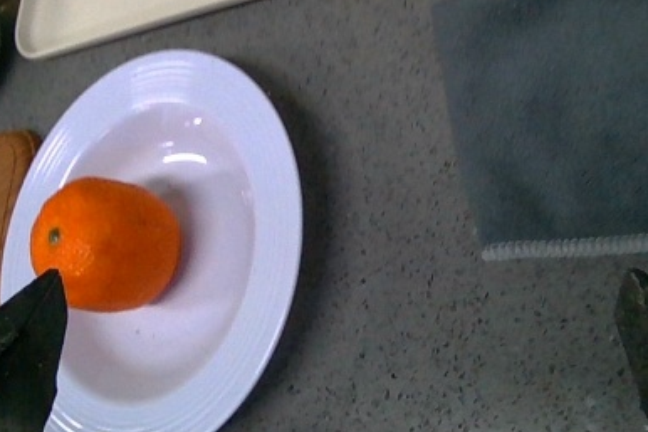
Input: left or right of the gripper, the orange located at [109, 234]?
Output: For the orange located at [109, 234], it's left.
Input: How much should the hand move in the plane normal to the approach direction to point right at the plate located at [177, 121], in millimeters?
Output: Aligning the claw with the plate located at [177, 121] in the gripper's frame takes 64 millimeters to the left and 116 millimeters down.
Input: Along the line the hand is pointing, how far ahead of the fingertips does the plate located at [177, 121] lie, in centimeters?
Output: It's 26.2 centimeters.
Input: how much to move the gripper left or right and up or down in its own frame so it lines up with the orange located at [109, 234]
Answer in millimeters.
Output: It's 89 millimeters to the left and 137 millimeters down.
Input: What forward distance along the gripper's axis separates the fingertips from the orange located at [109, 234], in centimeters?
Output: 18.5 centimeters from the fingertips.
